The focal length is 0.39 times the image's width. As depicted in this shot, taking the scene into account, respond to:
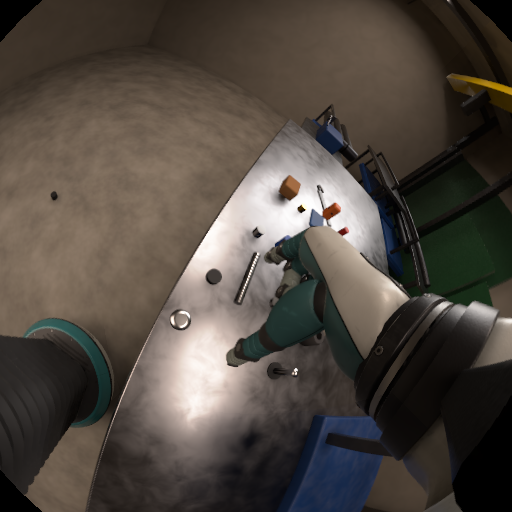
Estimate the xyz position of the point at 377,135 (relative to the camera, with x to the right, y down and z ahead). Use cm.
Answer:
(248.3, -246.2, 306.1)

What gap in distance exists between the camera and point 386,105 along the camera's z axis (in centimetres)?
249.8

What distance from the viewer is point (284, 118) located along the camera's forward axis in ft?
11.290

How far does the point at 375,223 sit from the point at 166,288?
1463 millimetres

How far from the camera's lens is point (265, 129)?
8.933 feet

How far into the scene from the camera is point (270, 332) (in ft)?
0.370

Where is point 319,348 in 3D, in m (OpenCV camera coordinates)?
(0.187, 0.272, 0.528)

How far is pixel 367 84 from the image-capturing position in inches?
92.06

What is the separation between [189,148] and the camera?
171.1 centimetres

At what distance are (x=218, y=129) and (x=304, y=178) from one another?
1832 millimetres

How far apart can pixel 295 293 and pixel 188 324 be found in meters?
0.319

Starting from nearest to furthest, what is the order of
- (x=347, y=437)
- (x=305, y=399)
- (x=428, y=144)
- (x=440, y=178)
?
(x=347, y=437), (x=305, y=399), (x=428, y=144), (x=440, y=178)

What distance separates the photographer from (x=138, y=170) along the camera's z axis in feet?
4.353

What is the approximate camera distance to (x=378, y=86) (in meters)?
2.274

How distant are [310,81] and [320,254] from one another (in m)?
4.321

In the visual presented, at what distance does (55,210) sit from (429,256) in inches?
177.12

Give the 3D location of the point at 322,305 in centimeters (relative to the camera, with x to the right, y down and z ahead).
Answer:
(3.2, 2.4, 9.1)

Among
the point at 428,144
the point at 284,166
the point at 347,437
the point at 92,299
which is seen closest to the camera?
the point at 347,437

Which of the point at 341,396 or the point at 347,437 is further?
the point at 341,396

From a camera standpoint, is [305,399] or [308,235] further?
[305,399]

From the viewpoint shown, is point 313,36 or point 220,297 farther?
point 313,36

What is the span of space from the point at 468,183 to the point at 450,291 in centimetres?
230.1

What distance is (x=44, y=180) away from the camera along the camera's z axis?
0.821 metres
